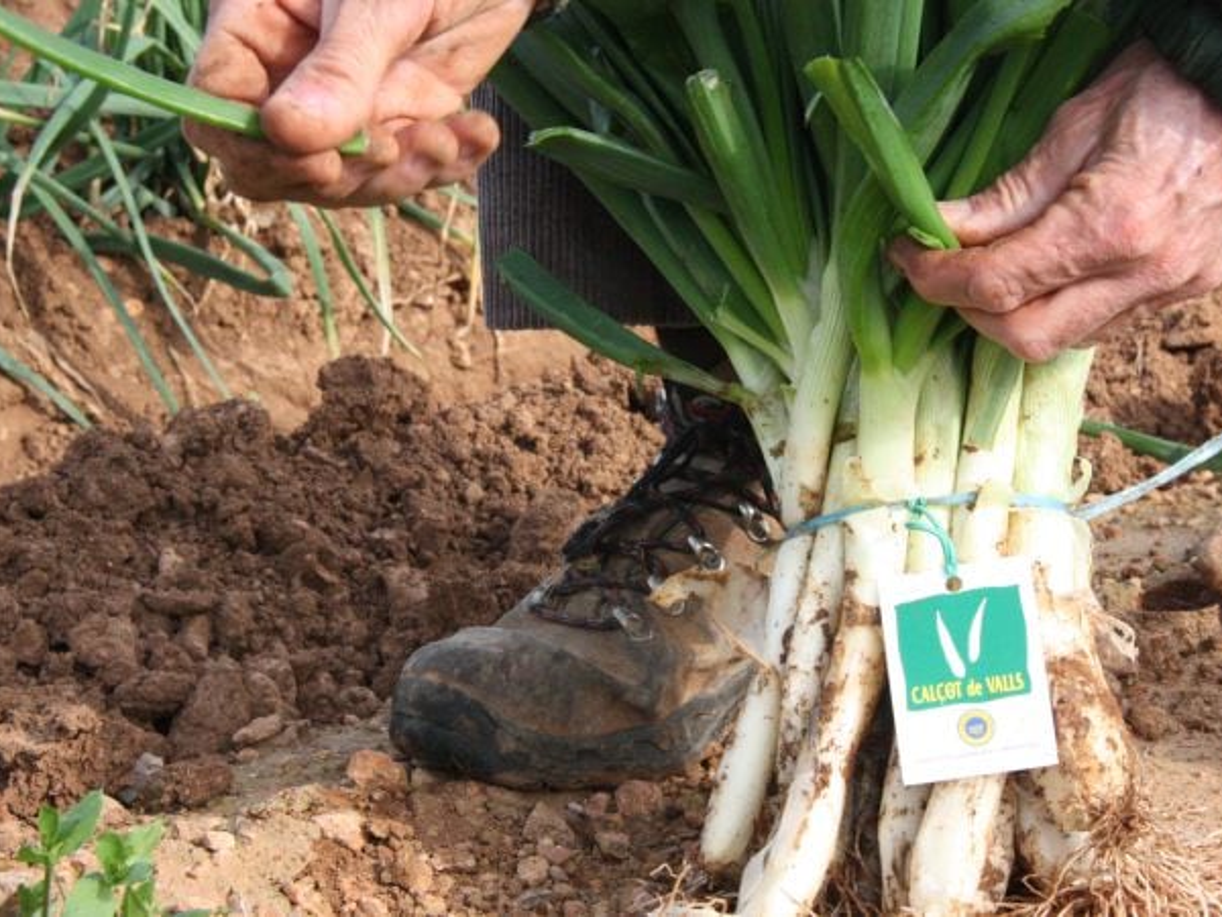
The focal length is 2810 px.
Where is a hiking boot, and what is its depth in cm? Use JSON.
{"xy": [612, 630], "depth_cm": 102.1}
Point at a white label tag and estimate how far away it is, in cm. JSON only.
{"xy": [968, 673], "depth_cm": 86.7}
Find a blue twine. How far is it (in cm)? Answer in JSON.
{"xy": [1031, 498], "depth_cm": 89.3}
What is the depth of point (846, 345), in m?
0.89
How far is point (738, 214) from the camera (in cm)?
89.2
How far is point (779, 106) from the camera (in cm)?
89.6
